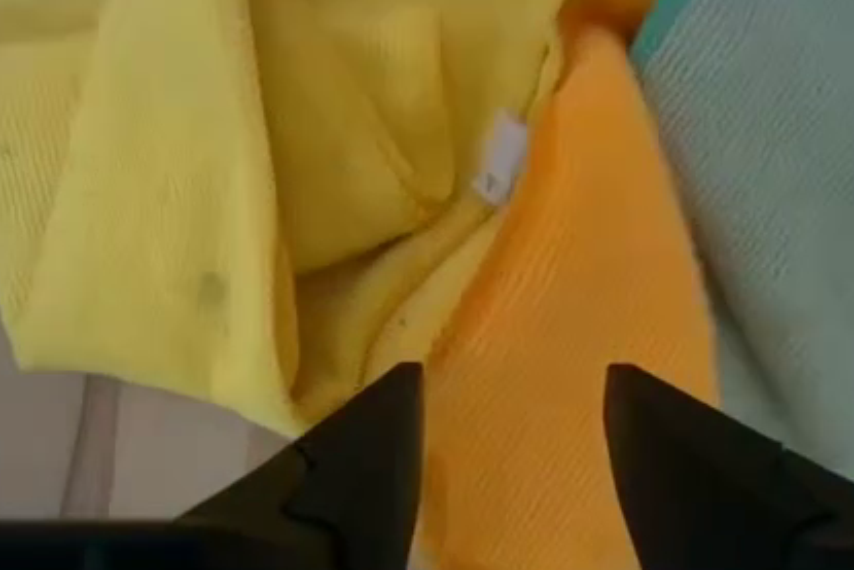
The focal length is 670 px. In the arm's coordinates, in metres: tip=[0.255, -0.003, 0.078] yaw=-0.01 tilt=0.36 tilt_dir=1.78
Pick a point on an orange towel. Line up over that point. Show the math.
Orange towel: at (581, 299)
Spot straight below the gripper: (527, 377)
Gap right in the picture ~ 0.011 m
Gap up in the picture ~ 0.016 m
Picture right, in the arm's axes = (cos(yaw), sin(yaw)) = (cos(-0.01), sin(-0.01)) = (1.000, -0.010)
Picture up, in the arm's axes = (-sin(yaw), cos(yaw)) = (0.010, 1.000)
Move = gap right * picture right + gap up * picture up = 0.011 * (1.000, -0.010) + 0.016 * (0.010, 1.000) = (0.011, 0.016) m
Goal = tip + move = (0.255, -0.003) + (0.011, 0.016) = (0.266, 0.013) m
Length of the move = sqrt(0.011**2 + 0.016**2) = 0.019 m
Lined up already (within 0.02 m)? 0.019 < 0.02, so yes
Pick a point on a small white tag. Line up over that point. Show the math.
Small white tag: at (509, 136)
Spot straight below the gripper: (527, 377)
Gap right in the picture ~ -0.005 m
Gap up in the picture ~ 0.056 m
Picture right, in the arm's axes = (cos(yaw), sin(yaw)) = (cos(-0.01), sin(-0.01)) = (1.000, -0.010)
Picture up, in the arm's axes = (-sin(yaw), cos(yaw)) = (0.010, 1.000)
Move = gap right * picture right + gap up * picture up = -0.005 * (1.000, -0.010) + 0.056 * (0.010, 1.000) = (-0.004, 0.056) m
Goal = tip + move = (0.255, -0.003) + (-0.004, 0.056) = (0.251, 0.053) m
Length of the move = sqrt((-0.004)**2 + 0.056**2) = 0.056 m
Lined up already (within 0.02 m)? 0.056 >= 0.02, so no
